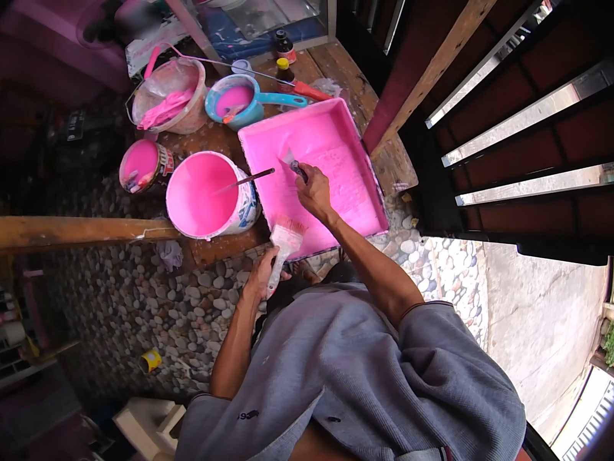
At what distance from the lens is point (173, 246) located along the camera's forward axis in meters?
0.583

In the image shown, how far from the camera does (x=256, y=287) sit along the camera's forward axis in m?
0.455

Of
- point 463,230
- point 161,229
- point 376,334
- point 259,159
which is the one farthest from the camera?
point 463,230

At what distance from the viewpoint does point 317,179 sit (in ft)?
1.519

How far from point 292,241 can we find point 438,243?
1.166 meters

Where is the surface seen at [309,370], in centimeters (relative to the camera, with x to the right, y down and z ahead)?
(0.6, 17.2, 25.4)

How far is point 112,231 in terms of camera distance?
32.1 centimetres

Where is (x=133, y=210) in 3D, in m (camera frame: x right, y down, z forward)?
(-1.356, -0.168, 1.491)

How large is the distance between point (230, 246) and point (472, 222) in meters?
0.883

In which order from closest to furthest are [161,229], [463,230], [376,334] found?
[376,334], [161,229], [463,230]

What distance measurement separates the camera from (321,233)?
56.8 cm

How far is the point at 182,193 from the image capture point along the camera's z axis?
1.605ft

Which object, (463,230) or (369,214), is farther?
(463,230)

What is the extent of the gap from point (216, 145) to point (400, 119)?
518mm

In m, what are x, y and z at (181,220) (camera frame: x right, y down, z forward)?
(-0.273, -0.022, 0.462)

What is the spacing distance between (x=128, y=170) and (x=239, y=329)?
1.713ft

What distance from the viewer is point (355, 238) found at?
41.0cm

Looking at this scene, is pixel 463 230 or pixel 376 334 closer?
pixel 376 334

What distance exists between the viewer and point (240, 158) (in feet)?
2.038

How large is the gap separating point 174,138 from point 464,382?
2.852 feet

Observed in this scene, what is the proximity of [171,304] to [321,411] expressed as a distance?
5.237ft

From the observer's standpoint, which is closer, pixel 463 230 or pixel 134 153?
pixel 134 153

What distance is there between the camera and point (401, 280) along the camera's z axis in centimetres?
35.4
